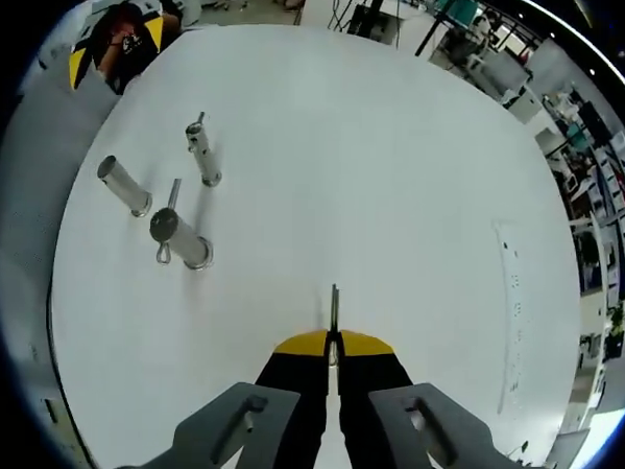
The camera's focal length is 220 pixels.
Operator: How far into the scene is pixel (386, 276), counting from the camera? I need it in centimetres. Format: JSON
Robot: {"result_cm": 18}
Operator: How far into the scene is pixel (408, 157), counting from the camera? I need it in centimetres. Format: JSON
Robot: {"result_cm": 24}
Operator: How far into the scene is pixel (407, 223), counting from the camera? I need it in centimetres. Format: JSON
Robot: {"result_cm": 21}
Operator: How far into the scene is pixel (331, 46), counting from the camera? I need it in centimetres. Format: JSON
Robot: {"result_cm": 31}
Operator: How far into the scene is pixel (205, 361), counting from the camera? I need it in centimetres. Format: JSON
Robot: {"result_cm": 14}
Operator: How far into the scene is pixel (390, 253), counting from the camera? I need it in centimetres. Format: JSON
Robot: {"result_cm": 19}
